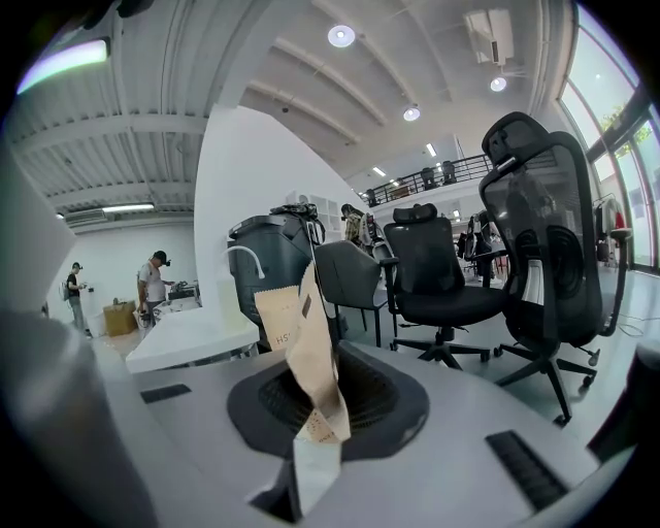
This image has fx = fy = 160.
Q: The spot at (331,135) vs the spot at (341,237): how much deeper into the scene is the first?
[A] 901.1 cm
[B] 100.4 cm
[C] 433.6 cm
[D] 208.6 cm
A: [D] 208.6 cm
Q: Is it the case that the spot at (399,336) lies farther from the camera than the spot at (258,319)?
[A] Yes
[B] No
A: [A] Yes
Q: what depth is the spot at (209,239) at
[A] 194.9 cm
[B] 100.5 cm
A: [B] 100.5 cm
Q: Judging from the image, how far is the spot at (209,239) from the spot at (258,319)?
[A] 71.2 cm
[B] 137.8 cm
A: [A] 71.2 cm
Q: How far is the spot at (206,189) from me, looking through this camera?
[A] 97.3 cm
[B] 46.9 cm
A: [A] 97.3 cm
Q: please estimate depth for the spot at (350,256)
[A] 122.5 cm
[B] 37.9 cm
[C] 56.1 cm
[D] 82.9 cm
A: [D] 82.9 cm
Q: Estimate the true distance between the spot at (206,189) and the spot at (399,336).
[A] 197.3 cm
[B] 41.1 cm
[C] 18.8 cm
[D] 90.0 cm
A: [A] 197.3 cm
